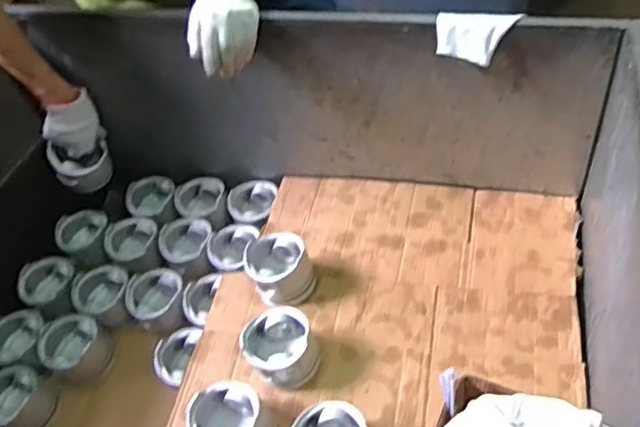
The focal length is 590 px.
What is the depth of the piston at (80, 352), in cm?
105.2
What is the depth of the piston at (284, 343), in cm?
91.9
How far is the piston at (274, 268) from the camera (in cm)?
101.4
